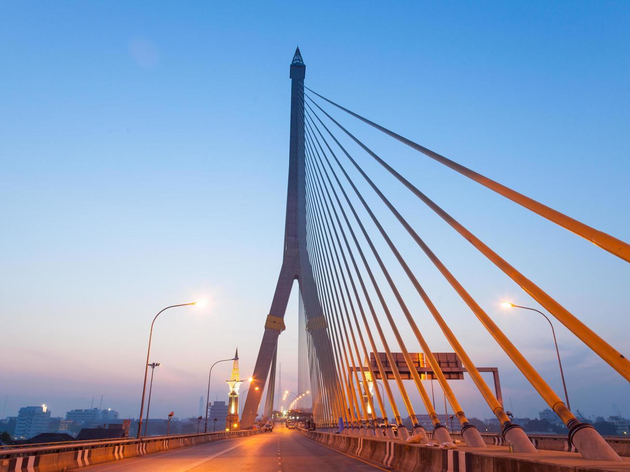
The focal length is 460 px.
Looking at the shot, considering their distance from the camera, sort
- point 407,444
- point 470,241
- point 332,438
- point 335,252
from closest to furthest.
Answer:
point 470,241 < point 407,444 < point 335,252 < point 332,438

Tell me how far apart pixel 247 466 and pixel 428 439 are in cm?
679

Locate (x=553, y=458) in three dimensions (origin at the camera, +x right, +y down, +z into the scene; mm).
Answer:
(4154, 3888, 8138)

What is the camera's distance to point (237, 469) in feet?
48.2

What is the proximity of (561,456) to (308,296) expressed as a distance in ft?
119

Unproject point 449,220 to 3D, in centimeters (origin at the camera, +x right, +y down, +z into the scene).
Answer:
(351, -40, 1216)

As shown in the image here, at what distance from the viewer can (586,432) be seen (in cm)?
814

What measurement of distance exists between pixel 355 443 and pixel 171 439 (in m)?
14.8

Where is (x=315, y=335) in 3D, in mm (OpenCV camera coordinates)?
(45, 9574, 44753)

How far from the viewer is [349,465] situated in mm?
16010

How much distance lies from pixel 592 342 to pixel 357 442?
18.0 m

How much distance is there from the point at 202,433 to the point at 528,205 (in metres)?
43.1

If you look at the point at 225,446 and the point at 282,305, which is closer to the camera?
the point at 225,446

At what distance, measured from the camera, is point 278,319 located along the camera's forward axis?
52225 millimetres

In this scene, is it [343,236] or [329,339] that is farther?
[329,339]

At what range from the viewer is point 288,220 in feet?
168

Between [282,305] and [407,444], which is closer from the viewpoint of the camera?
[407,444]

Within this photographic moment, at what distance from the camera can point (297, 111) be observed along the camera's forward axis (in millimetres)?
47268

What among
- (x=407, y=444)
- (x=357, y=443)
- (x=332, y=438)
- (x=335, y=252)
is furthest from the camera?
(x=332, y=438)

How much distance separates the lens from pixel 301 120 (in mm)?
46459

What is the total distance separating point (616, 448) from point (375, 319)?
1167 cm

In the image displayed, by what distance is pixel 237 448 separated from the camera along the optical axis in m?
29.8

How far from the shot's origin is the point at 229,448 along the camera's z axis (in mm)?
29700
